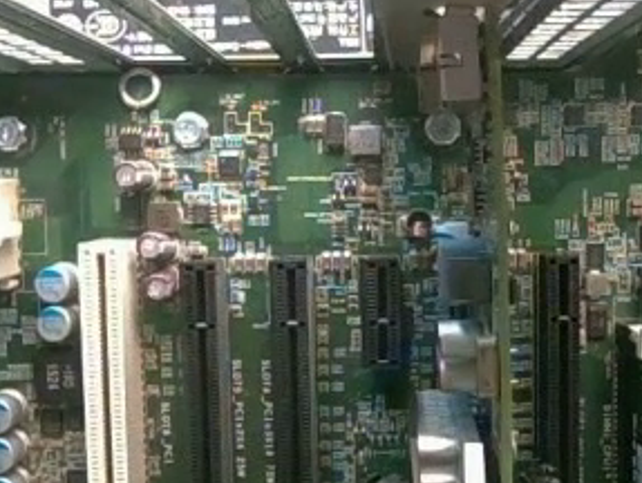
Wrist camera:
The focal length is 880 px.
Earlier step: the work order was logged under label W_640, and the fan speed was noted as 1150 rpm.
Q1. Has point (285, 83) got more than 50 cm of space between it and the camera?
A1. No

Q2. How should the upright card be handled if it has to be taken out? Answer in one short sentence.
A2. Hold it by its edges and pull it straight up without rocking it or touching its components.

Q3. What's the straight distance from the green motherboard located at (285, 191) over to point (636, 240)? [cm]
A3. I get 8.4 cm.

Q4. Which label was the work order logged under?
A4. W_640

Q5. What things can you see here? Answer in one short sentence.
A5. There is a green circuit board with black slots, a white slot, capacitors, screws and an upright card seen edge-on.

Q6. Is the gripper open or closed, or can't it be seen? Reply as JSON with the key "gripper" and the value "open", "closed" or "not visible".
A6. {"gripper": "not visible"}

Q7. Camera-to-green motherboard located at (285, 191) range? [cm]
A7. The green motherboard located at (285, 191) sits about 20.8 cm away.

